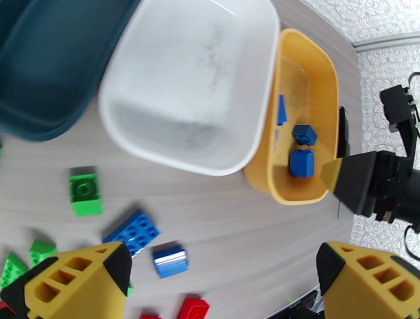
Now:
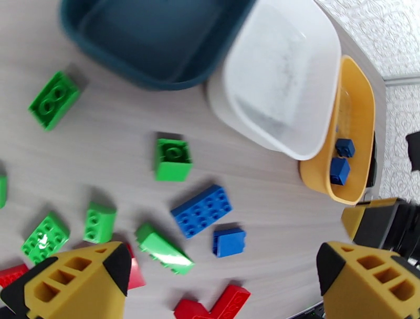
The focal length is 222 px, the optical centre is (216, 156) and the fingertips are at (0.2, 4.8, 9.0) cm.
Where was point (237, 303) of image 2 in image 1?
[197, 316]
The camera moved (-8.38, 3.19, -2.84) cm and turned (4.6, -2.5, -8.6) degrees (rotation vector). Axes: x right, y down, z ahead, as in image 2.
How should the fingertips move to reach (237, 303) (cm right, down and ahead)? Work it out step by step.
Same point in image 1: (197, 316)
Lens distortion: too large to triangulate
Depth by eye ≈ 26.9 cm
Right of the camera ≈ 3.1 cm
Down from the camera ≈ 21.8 cm
From the fingertips = (right, down, depth) − fingertips = (3.1, 21.8, 26.9) − (0.2, 4.8, 9.0) = (2.9, 17.0, 17.9) cm
Is that point where the fingertips would close? no
